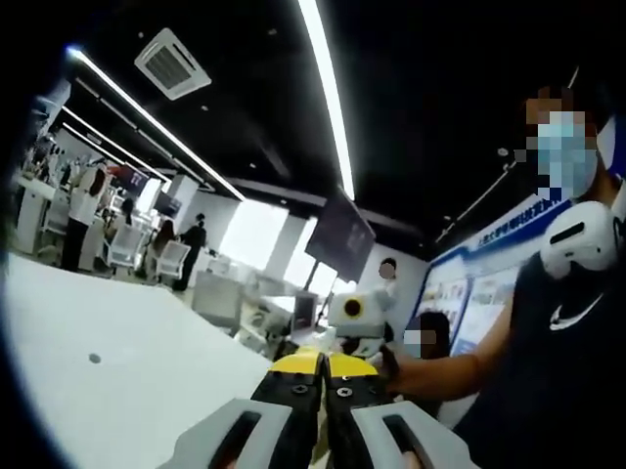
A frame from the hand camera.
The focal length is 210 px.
Measured in 3D, the distance from point (x=291, y=287) to point (x=342, y=332) is 4.39 meters.
distance from point (x=165, y=197) to point (x=221, y=149) is roughly 1.50 meters
Of the two, point (x=157, y=244) and point (x=221, y=149), the farther is point (x=221, y=149).
The depth of point (x=165, y=197) is 2.60 meters.
